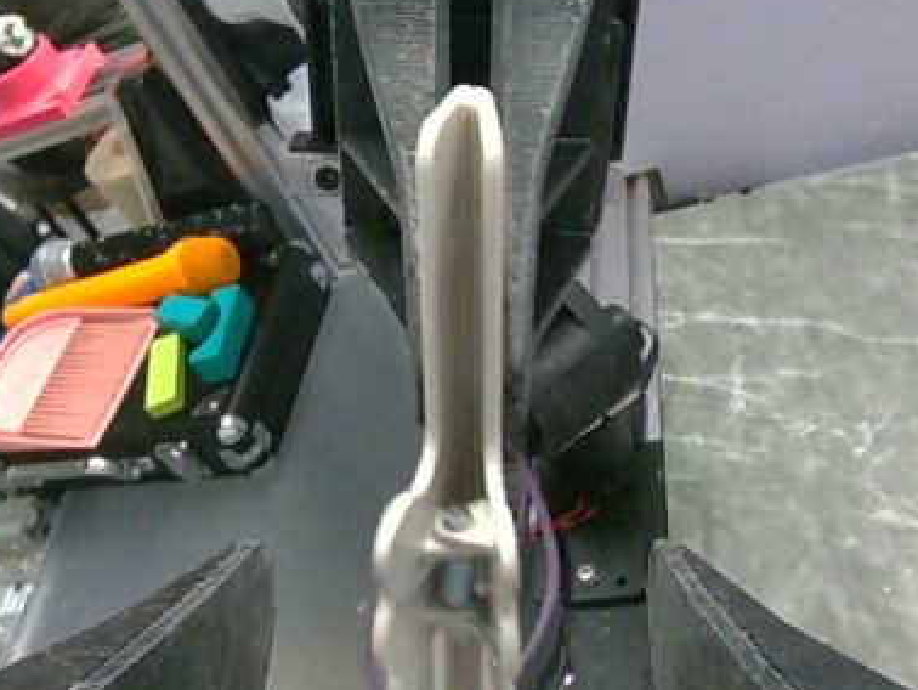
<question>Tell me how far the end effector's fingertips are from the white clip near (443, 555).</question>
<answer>0.7 cm</answer>
